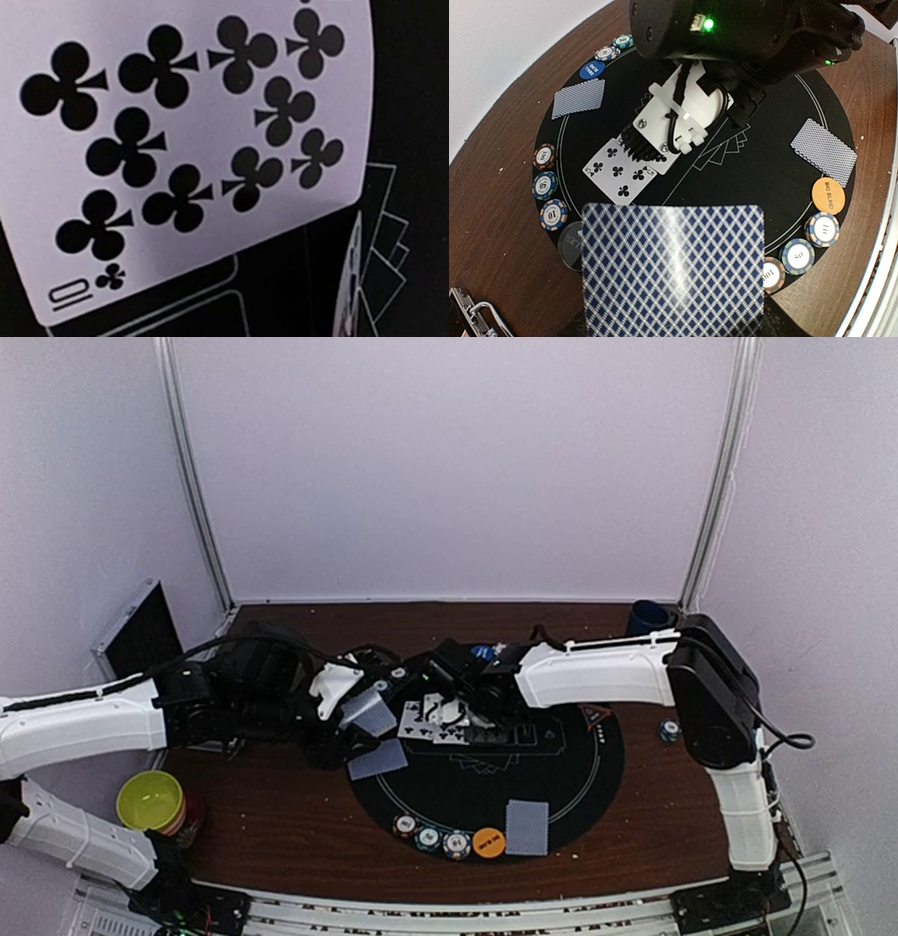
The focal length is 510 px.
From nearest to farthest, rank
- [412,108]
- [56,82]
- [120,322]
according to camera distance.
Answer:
[56,82]
[120,322]
[412,108]

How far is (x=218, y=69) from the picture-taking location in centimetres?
9.7

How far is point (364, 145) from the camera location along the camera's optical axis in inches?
4.85

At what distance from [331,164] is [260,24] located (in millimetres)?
40

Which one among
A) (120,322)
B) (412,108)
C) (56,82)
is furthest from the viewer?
(412,108)

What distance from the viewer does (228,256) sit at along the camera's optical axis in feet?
0.372

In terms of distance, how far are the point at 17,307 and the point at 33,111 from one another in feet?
0.124

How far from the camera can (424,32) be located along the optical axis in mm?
124

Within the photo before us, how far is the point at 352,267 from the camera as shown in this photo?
0.432 feet

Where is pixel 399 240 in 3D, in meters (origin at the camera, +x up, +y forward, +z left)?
(-0.022, 0.144, -0.052)

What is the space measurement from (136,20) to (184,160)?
2.9 centimetres

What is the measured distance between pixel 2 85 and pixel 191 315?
6.5 centimetres

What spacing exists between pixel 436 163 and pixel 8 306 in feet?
0.398

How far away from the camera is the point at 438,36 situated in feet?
0.417

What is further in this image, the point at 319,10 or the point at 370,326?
the point at 370,326

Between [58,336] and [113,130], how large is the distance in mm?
44

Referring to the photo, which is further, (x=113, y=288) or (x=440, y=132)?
(x=440, y=132)

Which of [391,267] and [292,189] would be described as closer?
[292,189]

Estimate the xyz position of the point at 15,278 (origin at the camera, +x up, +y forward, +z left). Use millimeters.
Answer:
(-20, 90, 40)

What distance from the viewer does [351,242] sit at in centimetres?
13.2

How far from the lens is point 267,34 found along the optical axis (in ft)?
0.331

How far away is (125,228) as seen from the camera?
0.098m

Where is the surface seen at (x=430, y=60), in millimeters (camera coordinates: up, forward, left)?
(30, 128, -55)
